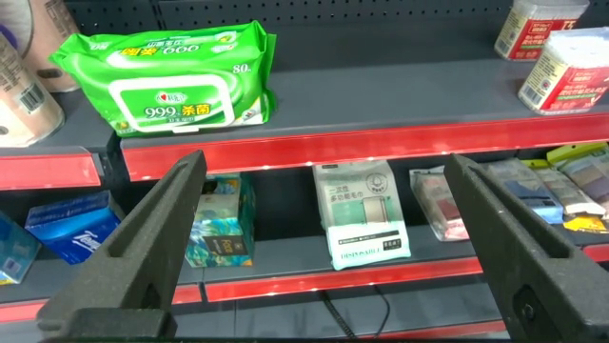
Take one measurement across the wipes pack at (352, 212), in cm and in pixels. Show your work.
Actual size ≈ 17.9 cm
Endpoints: (322, 218), (399, 204)
Apparent size = √((399 - 322)² + (218 - 204)²) = 78 px
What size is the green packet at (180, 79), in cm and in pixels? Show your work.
Actual size ≈ 18.9 cm
Endpoints: (82, 87), (269, 73)
Apparent size = √((269 - 82)² + (87 - 73)²) = 188 px
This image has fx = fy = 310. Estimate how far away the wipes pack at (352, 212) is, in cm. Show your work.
Depth = focal length · actual size / apparent size = 310 · 17.9 / 78 = 71.1 cm
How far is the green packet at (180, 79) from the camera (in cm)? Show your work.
Depth = focal length · actual size / apparent size = 310 · 18.9 / 188 = 31.2 cm
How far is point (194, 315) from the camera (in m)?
0.976
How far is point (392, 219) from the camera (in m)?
0.691
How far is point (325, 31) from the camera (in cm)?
54.7
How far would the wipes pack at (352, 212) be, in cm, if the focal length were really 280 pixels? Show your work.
Depth = focal length · actual size / apparent size = 280 · 17.9 / 78 = 64.3 cm
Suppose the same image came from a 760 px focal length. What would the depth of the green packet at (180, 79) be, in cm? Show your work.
Depth = focal length · actual size / apparent size = 760 · 18.9 / 188 = 76.4 cm
